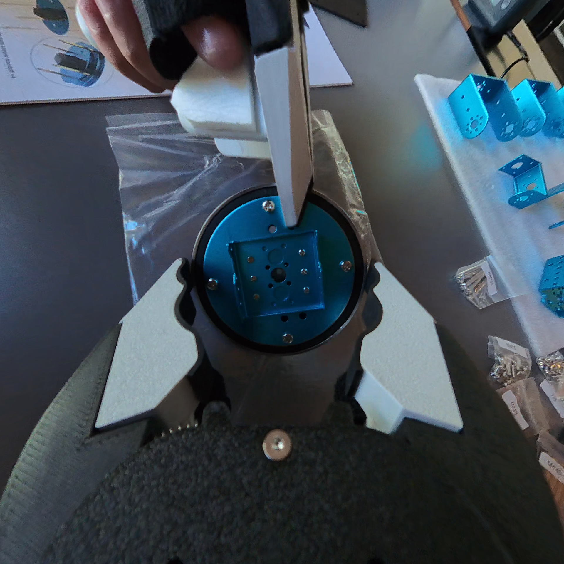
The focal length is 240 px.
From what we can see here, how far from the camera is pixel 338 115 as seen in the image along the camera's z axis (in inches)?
8.66

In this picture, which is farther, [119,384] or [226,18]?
[226,18]

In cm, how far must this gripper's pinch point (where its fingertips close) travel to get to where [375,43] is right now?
29.9

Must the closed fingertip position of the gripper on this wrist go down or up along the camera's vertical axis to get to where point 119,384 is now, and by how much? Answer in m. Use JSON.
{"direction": "down", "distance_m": 0.044}

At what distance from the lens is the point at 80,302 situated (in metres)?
0.127

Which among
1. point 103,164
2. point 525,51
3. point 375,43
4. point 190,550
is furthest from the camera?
point 525,51

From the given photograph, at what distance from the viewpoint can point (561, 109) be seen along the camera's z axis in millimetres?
292

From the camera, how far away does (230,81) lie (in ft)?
0.328

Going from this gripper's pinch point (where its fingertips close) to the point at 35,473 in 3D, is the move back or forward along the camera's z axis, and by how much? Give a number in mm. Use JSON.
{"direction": "back", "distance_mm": 103}

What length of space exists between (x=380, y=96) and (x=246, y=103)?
218mm

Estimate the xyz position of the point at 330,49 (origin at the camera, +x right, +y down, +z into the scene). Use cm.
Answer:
(5.0, -23.7, 24.1)

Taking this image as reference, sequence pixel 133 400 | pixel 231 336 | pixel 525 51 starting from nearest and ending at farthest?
pixel 133 400
pixel 231 336
pixel 525 51

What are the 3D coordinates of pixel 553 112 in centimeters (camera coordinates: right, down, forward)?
(34.2, -21.4, 29.8)

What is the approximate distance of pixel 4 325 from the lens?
4.54 inches

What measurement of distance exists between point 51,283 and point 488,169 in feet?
1.276

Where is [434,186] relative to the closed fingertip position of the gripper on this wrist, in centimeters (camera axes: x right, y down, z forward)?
(14.9, -7.8, 7.8)

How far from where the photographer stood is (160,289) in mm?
103

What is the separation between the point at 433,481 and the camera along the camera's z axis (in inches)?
1.75

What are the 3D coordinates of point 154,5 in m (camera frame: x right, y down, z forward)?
(-0.044, -0.096, 0.082)

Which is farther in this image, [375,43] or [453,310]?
[375,43]

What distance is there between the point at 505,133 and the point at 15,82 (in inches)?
17.22

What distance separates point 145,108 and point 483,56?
1.520 ft

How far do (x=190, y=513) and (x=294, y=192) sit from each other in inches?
4.24

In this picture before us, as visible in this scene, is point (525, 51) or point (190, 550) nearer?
point (190, 550)

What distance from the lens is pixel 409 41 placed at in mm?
288

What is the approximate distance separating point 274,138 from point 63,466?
0.387 ft

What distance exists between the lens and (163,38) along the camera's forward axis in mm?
89
